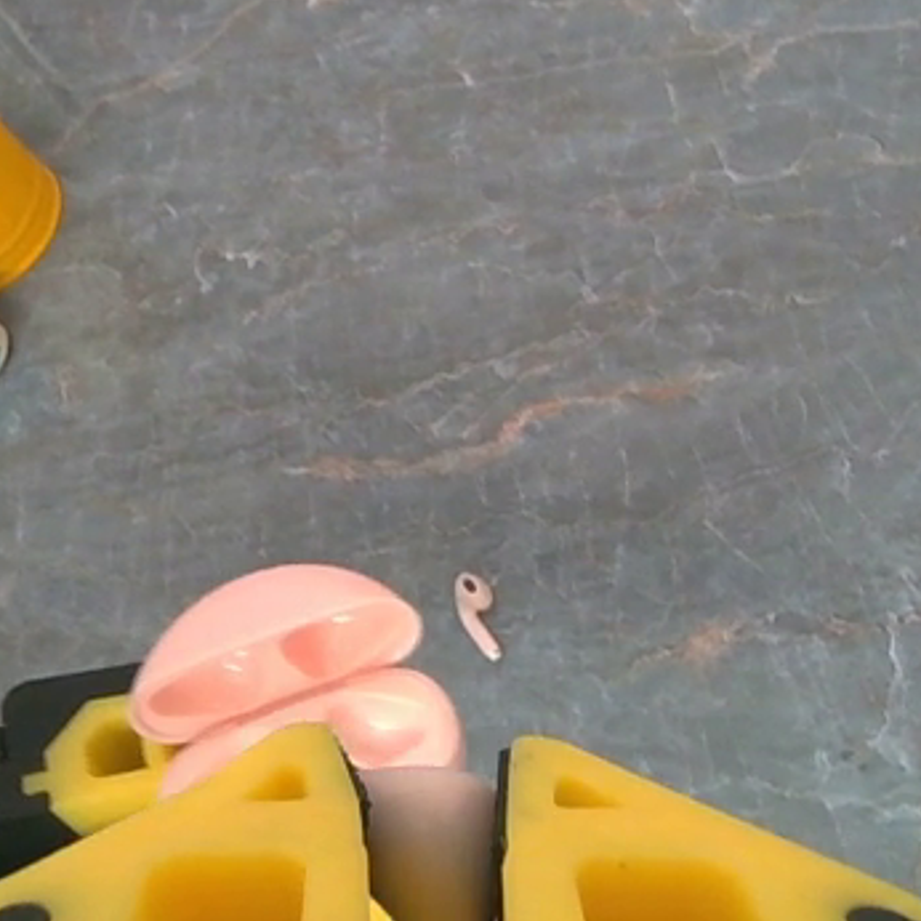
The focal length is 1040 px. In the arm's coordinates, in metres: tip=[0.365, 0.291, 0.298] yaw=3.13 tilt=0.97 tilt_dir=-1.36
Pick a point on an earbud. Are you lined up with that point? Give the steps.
Earbud: pixel (429, 845)
Going straight down, the gripper lands at: (448, 792)
Offset right in the picture ≈ 0.000 m
Offset up in the picture ≈ -0.005 m
Picture right, in the arm's axes = (cos(yaw), sin(yaw)) = (cos(3.13), sin(3.13)) = (-1.000, 0.012)
Picture up, in the arm's axes = (-sin(yaw), cos(yaw)) = (-0.012, -1.000)
Move = offset right × picture right + offset up × picture up = 0.000 × (-1.000, 0.012) + (-0.005) × (-0.012, -1.000) = (0.000, 0.005) m
New position = tip + move = (0.365, 0.291) + (0.000, 0.005) = (0.365, 0.296) m
Distance to move = √(0.000² + 0.005²) = 0.005 m
Lined up (within 0.02 m)? 0.005 < 0.02, so yes
